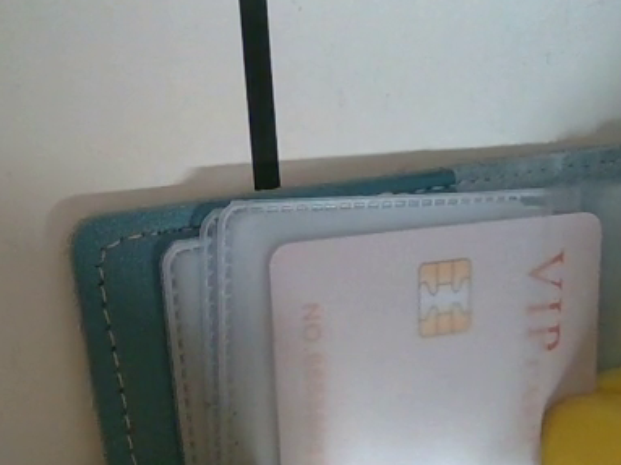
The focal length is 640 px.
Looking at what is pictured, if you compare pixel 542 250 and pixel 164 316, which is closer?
pixel 164 316

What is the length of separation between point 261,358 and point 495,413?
41 mm

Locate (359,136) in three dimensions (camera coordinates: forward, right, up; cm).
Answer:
(9.8, 0.7, 1.4)

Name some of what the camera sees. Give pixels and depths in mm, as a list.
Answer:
- thin white credit card [420,389]: 97 mm

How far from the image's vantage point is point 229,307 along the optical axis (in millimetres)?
85

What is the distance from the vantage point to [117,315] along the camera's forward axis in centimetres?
8.0

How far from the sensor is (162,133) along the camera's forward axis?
85 mm

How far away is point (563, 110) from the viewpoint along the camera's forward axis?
0.375 feet

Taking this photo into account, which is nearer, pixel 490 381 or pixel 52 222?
pixel 52 222

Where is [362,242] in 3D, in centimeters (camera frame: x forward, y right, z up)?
(9.2, 0.7, -0.2)

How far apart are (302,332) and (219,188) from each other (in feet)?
0.08

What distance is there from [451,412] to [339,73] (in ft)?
0.18

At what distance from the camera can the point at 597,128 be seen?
0.12m

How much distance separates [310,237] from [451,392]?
3.4 centimetres

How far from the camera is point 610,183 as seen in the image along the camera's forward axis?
0.11 metres

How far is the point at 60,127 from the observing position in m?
0.08

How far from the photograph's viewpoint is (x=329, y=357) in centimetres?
9.1
